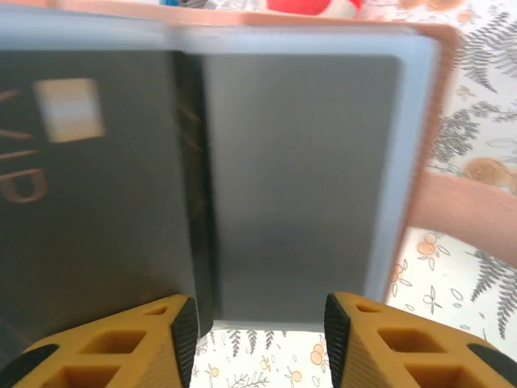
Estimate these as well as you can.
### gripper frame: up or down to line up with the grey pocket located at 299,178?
Up.

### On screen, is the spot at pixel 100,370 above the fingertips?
No.

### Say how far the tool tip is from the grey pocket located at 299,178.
Approximately 4.0 centimetres.

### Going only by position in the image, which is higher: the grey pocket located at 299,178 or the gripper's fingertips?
The grey pocket located at 299,178.

